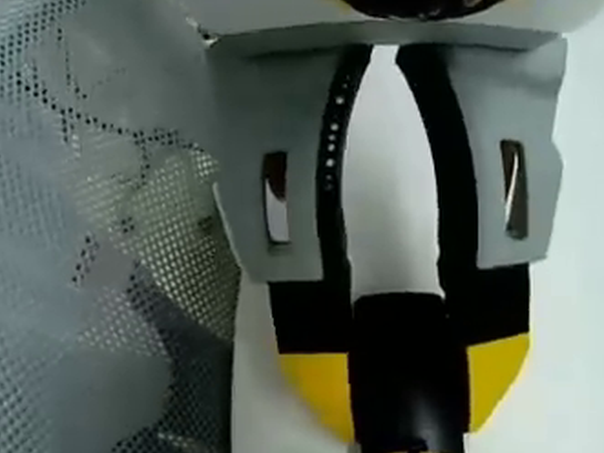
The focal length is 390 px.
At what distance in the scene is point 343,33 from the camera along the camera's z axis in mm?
78

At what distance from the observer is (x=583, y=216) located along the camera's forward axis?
0.530ft

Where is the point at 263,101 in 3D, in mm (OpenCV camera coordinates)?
(-11, -31, 93)

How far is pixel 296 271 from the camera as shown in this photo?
0.11 meters

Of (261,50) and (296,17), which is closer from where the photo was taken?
(296,17)

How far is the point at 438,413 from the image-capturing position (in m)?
0.12

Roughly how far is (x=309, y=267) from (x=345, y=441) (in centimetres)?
7.7

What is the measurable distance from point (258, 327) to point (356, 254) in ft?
0.18

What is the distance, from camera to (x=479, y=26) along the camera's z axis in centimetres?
6.8

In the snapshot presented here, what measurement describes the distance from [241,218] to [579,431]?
153mm

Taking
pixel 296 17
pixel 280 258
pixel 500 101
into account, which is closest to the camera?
pixel 296 17

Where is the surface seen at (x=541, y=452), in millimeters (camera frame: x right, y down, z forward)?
(90, 90, 112)

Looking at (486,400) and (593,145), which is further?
(593,145)

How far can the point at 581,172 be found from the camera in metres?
0.18

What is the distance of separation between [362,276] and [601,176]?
6.02 inches

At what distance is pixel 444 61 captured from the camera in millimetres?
83

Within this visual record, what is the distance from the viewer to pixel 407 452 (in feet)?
0.34

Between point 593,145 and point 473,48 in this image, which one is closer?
point 473,48

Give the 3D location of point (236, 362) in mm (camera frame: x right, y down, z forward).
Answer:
(-31, 58, 161)

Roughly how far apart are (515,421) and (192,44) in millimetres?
254

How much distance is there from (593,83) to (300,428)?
0.30 meters

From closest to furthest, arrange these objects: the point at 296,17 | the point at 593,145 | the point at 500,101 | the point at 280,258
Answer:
1. the point at 296,17
2. the point at 500,101
3. the point at 280,258
4. the point at 593,145

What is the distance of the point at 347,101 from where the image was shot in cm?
9.9
